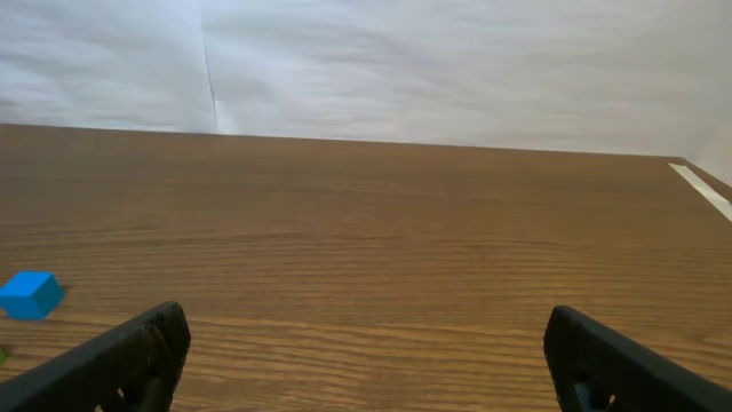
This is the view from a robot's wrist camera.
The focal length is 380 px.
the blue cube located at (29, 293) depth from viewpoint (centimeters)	28.9
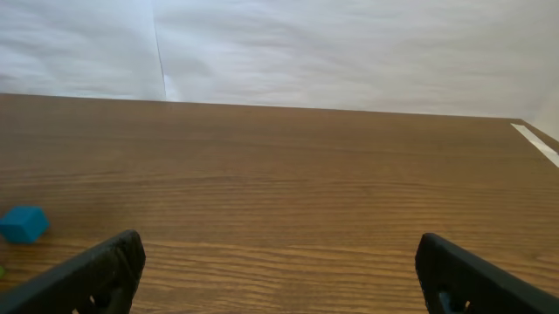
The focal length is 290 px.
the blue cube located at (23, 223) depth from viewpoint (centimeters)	28.9
